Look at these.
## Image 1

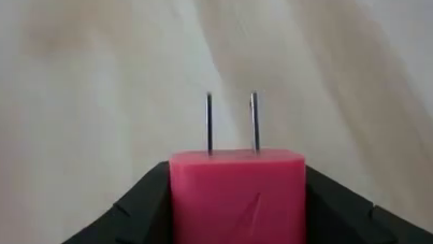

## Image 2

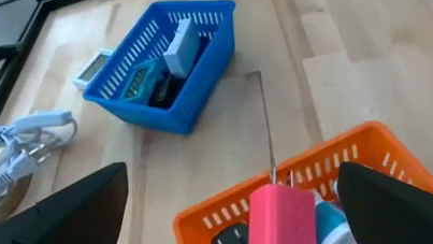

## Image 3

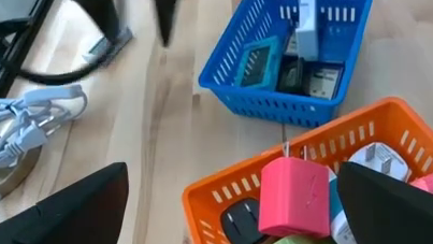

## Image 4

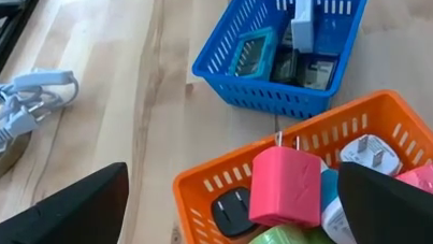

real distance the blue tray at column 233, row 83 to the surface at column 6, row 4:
419 millimetres.
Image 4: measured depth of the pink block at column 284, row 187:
186 millimetres.
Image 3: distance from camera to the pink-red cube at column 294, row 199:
186 millimetres.
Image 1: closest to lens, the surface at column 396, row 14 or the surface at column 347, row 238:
The surface at column 347, row 238.
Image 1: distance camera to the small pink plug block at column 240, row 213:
76 millimetres.
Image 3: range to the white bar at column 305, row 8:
306 millimetres.
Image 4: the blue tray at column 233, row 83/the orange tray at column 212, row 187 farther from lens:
The blue tray.
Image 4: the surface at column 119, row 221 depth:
98 millimetres.
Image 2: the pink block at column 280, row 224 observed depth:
192 millimetres.
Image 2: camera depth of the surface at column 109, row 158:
357 millimetres.
